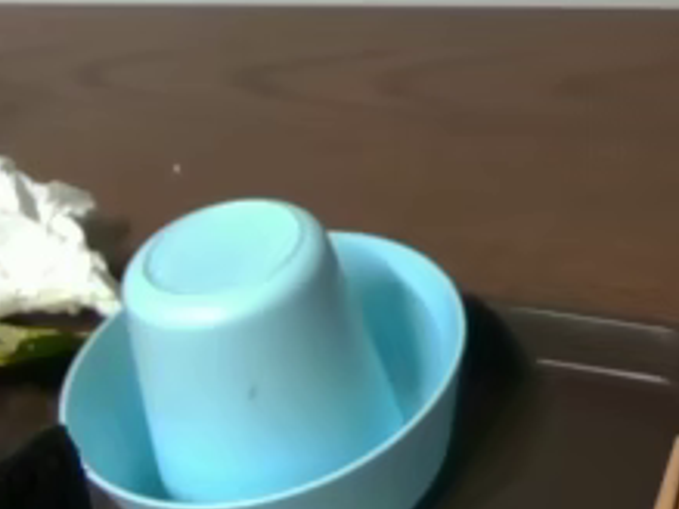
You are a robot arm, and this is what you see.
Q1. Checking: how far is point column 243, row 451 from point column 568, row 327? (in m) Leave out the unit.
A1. 0.13

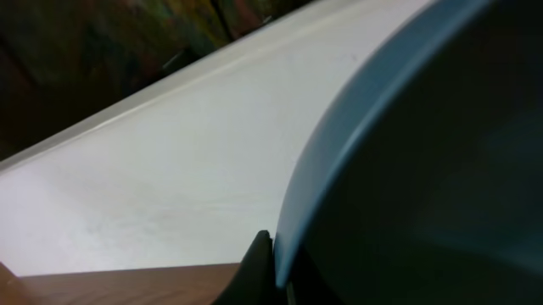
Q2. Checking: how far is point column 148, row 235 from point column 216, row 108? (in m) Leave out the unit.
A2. 0.39

